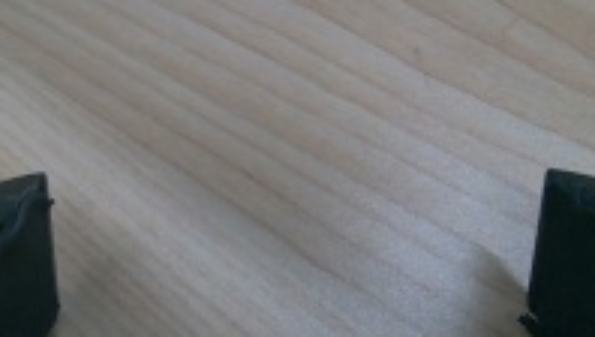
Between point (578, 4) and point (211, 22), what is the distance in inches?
3.39

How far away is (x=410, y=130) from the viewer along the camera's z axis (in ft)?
0.46

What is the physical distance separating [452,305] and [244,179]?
45 mm

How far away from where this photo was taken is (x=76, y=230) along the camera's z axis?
4.72 inches

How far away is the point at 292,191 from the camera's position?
13.0 cm

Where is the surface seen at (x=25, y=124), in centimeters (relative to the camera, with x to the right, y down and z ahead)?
(-5.7, -0.9, 13.2)

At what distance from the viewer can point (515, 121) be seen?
5.58 inches

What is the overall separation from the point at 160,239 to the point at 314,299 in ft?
0.10

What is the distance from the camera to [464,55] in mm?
149

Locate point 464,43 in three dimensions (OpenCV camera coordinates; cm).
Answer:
(3.7, -2.8, 15.1)

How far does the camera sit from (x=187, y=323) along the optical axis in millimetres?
116

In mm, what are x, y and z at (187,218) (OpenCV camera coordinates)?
(-21, 10, 125)

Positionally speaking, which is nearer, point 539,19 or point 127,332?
point 127,332

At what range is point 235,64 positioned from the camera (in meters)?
0.14

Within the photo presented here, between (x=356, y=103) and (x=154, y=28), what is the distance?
4.9 centimetres

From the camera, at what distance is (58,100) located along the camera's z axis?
136mm

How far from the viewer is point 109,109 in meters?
0.14

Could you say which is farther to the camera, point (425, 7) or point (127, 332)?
point (425, 7)

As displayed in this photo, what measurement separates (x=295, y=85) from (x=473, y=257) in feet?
0.17

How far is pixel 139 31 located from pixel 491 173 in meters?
0.08
